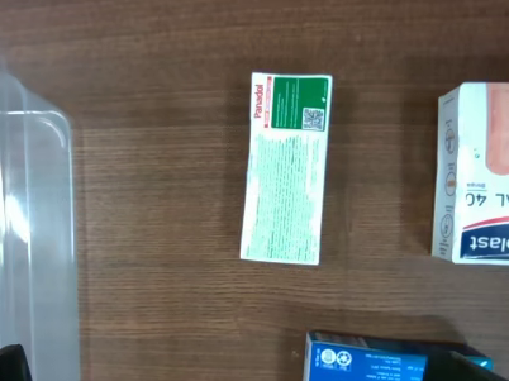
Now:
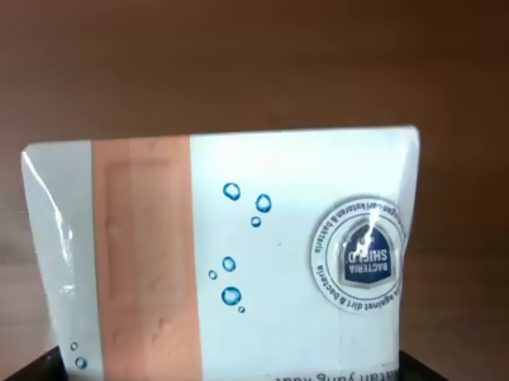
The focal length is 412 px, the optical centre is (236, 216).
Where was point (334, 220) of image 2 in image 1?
moved
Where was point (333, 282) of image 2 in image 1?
moved
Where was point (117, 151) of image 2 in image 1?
moved
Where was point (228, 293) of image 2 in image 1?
moved
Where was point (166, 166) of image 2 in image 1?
moved
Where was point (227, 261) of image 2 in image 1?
moved
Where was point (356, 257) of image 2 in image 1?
moved
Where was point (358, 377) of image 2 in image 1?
moved
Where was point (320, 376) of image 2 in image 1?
moved
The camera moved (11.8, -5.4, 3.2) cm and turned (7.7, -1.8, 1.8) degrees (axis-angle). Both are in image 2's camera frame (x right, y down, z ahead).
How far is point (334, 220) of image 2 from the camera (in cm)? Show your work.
Match in image 1: it moved, so can't triangulate
Depth ≈ 8.1 cm
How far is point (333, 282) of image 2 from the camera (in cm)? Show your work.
Match in image 1: it moved, so can't triangulate
Depth ≈ 8.2 cm
